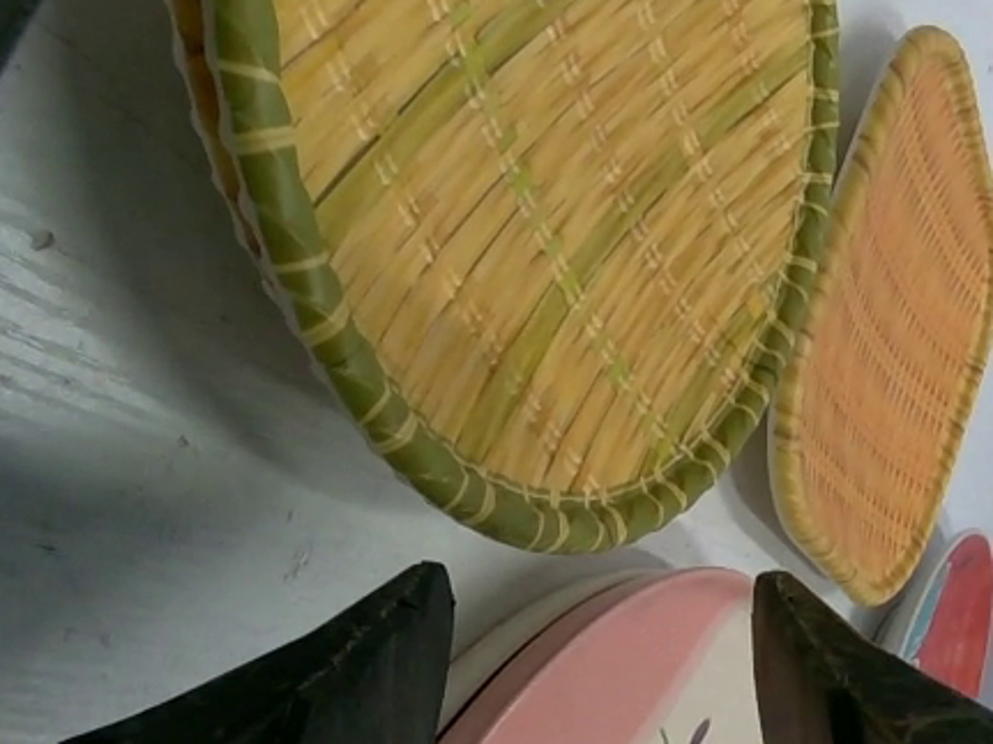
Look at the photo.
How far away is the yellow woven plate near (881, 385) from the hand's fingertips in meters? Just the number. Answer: 0.275
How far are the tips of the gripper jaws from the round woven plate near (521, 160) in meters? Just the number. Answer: 0.080
